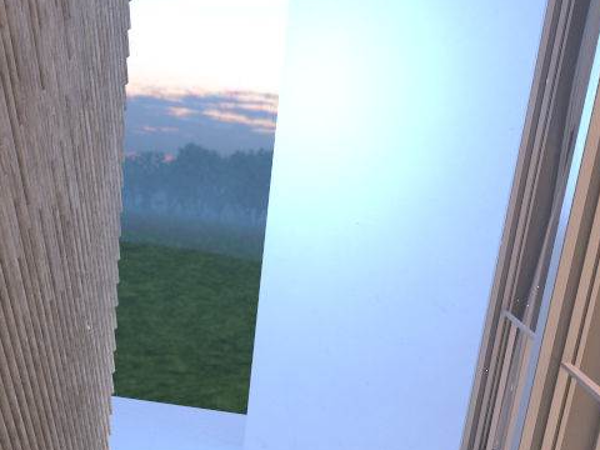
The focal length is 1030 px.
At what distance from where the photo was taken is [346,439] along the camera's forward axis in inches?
401

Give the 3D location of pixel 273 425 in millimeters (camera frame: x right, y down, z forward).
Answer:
(-243, 1741, 10273)

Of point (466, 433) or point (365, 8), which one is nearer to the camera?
point (466, 433)

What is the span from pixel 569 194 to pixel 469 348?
808 centimetres

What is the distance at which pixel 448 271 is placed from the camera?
10117 mm

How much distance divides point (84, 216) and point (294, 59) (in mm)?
5574

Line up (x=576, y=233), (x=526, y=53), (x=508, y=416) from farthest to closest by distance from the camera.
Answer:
1. (x=526, y=53)
2. (x=508, y=416)
3. (x=576, y=233)

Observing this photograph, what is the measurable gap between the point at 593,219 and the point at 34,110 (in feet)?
7.85

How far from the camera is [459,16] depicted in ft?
33.3

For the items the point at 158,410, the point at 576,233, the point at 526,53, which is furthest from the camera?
the point at 158,410

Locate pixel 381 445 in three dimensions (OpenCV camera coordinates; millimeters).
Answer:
(806, 1910, 10150)

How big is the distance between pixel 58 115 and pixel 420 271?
616 centimetres

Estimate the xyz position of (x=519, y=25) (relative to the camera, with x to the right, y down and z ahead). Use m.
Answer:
(1.76, -1.42, 10.11)

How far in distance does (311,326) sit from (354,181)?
1230 mm

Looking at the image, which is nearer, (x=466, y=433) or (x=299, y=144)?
(x=466, y=433)

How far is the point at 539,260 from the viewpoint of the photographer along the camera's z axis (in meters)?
3.88

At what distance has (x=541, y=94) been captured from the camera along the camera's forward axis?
3942 mm

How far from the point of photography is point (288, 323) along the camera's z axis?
1028cm

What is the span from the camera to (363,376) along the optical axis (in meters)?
10.2

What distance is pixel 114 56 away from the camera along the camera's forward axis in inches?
217

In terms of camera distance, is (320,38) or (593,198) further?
(320,38)

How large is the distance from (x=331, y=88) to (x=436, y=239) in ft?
4.92

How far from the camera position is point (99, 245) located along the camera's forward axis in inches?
208
